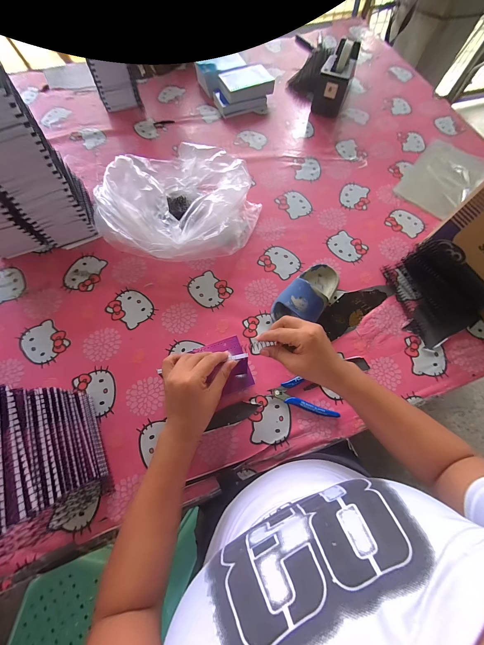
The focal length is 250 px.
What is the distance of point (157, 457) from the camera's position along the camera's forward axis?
30.8 cm

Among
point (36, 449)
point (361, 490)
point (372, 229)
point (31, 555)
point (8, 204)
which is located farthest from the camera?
point (372, 229)

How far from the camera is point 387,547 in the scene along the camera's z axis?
0.562ft

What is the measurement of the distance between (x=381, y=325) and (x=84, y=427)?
54.5cm

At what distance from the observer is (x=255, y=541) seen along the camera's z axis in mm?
207

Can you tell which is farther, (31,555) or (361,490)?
(31,555)

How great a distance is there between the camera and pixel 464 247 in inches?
18.70

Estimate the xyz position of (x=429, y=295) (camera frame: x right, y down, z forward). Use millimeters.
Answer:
(377, -55, 504)

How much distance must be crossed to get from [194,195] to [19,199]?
0.321 metres

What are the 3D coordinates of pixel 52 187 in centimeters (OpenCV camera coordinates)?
(-32.1, -22.9, 42.4)

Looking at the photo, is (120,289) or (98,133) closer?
(120,289)

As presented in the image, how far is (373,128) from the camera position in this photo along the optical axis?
27.98 inches

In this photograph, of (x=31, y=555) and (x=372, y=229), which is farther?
(x=372, y=229)

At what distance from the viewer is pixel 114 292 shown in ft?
1.645

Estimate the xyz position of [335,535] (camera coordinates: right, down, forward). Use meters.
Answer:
(0.069, 0.158, 0.186)

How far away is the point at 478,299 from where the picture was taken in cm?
49.3

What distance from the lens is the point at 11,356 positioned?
450 mm

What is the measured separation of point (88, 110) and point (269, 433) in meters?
0.945

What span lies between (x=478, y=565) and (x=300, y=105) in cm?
96.9

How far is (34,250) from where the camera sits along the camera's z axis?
20.52 inches

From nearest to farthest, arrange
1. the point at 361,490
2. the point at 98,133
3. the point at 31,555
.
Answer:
the point at 361,490 → the point at 31,555 → the point at 98,133

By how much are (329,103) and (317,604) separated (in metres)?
0.951

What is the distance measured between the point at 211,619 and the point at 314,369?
0.238 meters
